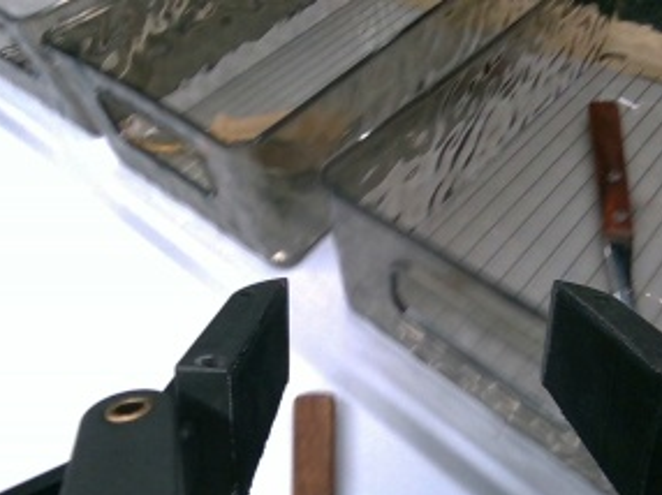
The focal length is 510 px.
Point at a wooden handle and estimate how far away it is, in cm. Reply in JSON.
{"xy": [313, 470], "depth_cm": 17.5}
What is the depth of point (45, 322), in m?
0.238
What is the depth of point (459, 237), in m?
0.244
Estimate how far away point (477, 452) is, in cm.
18.4
